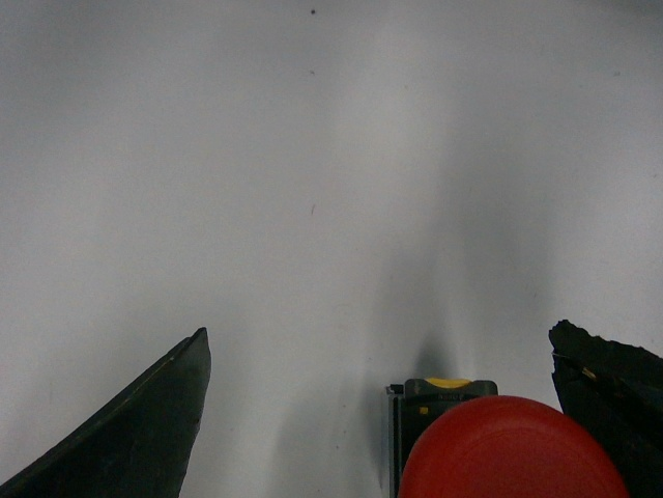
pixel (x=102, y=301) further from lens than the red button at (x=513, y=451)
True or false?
True.
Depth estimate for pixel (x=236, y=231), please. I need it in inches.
Approx. 5.7 inches.
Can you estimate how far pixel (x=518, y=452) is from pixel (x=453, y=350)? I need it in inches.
Approx. 2.7 inches.
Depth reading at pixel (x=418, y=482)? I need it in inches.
Approx. 2.4 inches.
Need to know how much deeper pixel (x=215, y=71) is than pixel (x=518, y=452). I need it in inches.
Approx. 4.0 inches.
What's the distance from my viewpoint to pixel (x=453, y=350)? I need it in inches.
Approx. 5.3 inches.
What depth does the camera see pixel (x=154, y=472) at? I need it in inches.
Approx. 3.1 inches.
